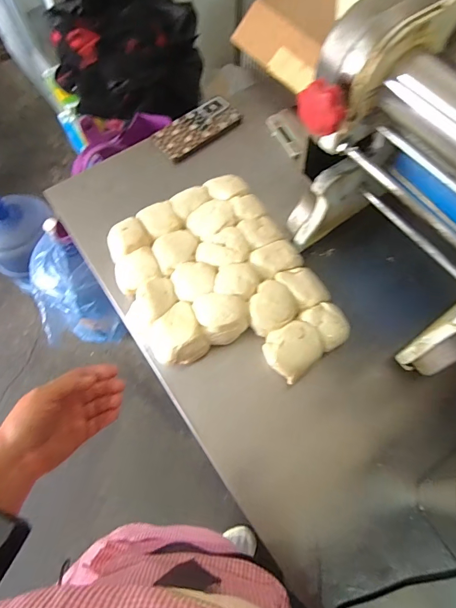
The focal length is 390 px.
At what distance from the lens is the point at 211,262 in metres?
0.563

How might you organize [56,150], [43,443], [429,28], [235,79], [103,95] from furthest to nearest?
[56,150], [235,79], [103,95], [43,443], [429,28]

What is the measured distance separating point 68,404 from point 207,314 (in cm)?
20.4

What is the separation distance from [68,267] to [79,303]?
102 millimetres

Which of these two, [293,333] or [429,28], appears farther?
[293,333]

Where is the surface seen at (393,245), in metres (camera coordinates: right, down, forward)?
(0.280, -0.102, 0.661)

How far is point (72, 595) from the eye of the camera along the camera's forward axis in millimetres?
253

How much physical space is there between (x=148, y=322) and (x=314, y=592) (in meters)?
0.371

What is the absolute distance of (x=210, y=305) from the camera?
53.4 cm

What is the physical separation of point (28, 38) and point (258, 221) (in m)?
1.487

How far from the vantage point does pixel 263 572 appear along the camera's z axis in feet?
1.313

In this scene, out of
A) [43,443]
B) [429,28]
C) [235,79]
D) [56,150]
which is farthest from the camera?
[56,150]

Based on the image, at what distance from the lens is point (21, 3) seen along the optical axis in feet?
4.332

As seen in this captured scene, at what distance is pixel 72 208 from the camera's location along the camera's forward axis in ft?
2.208

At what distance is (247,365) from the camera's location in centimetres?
57.3

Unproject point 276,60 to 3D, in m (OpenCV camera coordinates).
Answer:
(0.093, -0.468, 0.717)

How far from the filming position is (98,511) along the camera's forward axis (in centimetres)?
121.2

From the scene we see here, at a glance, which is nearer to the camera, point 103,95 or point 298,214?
point 298,214

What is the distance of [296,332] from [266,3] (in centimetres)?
67.2

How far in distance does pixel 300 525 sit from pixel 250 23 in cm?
87.1

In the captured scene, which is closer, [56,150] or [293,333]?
[293,333]

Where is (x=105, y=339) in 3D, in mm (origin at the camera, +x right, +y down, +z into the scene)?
(-424, 119, 1337)

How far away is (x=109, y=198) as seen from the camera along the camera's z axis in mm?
701
